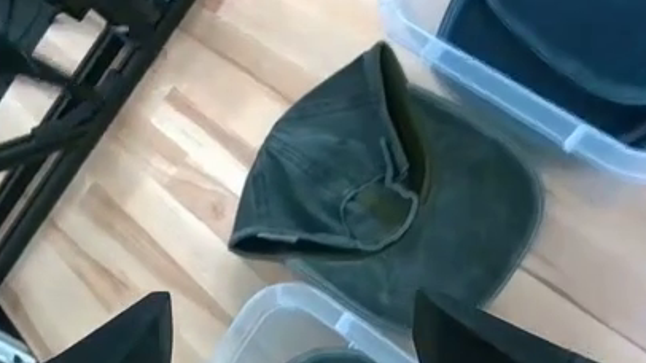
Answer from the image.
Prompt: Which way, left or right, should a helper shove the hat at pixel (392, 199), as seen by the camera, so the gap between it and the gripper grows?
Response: right

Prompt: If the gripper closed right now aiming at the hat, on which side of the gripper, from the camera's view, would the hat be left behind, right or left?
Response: right

